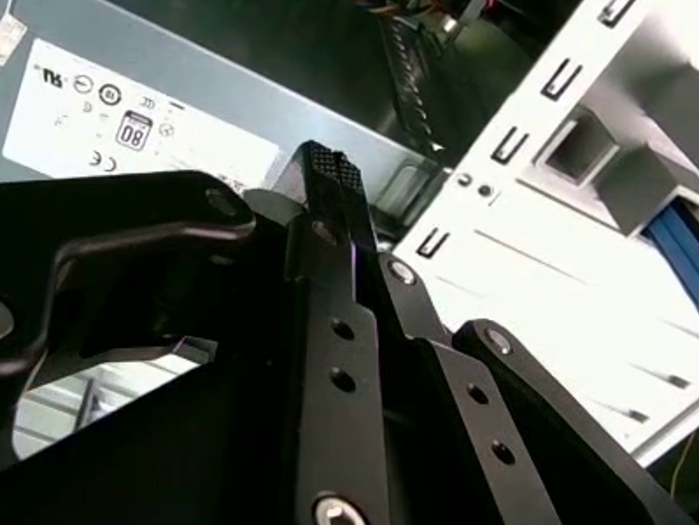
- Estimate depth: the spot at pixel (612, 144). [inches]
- About 13.5 inches.
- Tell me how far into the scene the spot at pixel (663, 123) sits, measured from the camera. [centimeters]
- About 36.2 centimeters.
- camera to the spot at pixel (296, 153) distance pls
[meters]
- About 0.157 meters.
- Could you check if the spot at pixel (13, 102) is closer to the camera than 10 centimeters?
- No.
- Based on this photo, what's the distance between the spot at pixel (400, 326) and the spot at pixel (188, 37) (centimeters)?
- About 12.2 centimeters.
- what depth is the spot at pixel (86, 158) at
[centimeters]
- About 20.9 centimeters.
